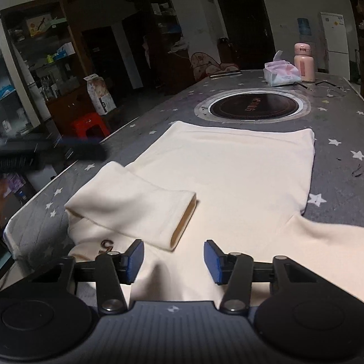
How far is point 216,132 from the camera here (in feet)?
1.200

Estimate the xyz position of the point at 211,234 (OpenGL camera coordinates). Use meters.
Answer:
(0.029, -0.052, -0.200)

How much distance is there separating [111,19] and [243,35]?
3108 millimetres

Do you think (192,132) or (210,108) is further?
(210,108)

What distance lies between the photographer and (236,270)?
0.263ft

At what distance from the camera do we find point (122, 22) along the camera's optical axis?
3.792 m

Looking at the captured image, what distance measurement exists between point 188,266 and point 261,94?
1.875 feet

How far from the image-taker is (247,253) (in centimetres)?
17.2

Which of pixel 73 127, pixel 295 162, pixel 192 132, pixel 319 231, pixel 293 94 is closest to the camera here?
pixel 319 231

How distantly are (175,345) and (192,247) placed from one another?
6.22 inches

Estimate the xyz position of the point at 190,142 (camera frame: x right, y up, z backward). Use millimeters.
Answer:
(15, 70, -368)

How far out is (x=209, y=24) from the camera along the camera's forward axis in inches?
131.42

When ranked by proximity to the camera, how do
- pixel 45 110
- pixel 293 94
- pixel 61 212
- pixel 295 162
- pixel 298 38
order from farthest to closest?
pixel 298 38 > pixel 45 110 > pixel 293 94 > pixel 61 212 > pixel 295 162

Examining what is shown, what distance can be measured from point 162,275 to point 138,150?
0.293 m

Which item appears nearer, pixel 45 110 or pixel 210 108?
pixel 210 108

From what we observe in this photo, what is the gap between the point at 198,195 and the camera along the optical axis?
253 millimetres

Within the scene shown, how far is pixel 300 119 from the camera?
14.75 inches

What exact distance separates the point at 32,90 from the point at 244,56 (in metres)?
4.213

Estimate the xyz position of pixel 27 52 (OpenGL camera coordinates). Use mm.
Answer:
(-1636, 1444, -1439)

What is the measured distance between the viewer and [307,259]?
0.147 m

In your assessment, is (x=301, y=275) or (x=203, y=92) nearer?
(x=301, y=275)

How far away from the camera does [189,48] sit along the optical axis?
12.125ft

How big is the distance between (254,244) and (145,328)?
15.5 centimetres
